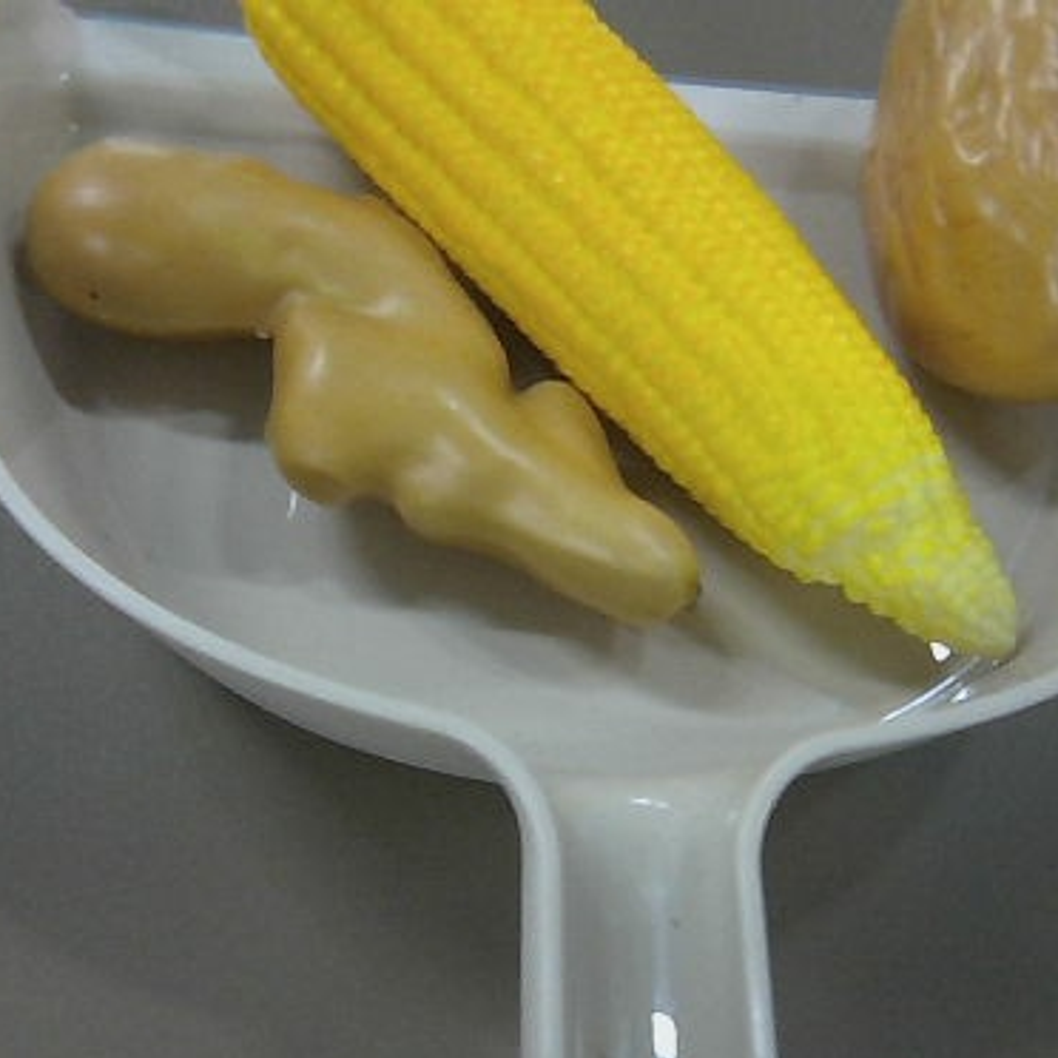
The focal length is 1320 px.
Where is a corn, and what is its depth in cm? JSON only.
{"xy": [507, 120], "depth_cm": 22.5}
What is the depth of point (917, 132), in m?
0.24
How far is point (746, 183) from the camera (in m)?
0.23
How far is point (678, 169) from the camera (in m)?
0.23
